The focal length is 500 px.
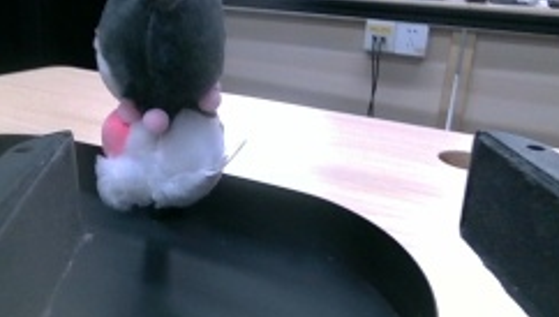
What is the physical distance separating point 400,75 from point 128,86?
1330 mm

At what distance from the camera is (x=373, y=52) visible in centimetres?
145.1

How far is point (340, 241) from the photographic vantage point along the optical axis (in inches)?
9.34

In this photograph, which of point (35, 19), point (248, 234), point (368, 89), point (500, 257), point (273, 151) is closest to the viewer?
point (500, 257)

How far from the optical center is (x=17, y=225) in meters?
0.070

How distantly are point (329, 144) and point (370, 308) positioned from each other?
0.234m

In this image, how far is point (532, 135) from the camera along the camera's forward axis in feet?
4.445

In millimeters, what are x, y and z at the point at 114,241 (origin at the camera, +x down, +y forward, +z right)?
(42, 250, -84)

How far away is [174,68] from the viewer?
0.191 metres

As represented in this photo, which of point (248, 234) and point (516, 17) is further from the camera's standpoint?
point (516, 17)

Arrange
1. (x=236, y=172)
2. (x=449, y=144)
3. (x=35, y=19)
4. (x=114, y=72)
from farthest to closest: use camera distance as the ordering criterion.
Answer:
(x=35, y=19) > (x=449, y=144) > (x=236, y=172) > (x=114, y=72)

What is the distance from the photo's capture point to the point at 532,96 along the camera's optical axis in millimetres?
1328

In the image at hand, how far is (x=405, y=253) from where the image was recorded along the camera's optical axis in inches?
8.01

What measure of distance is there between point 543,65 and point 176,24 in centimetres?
132.4

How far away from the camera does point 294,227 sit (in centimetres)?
25.3

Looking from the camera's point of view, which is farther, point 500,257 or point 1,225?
point 500,257

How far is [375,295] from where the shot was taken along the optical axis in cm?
22.4

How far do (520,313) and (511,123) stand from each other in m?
1.245

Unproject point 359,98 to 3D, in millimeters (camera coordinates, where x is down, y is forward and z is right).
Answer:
(-180, 1510, 231)

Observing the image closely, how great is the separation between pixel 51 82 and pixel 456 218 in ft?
1.550

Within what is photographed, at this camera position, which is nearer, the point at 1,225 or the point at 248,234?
the point at 1,225

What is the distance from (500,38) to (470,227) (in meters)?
1.363

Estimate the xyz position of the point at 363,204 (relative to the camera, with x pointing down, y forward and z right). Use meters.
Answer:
(0.029, 0.331, 0.053)
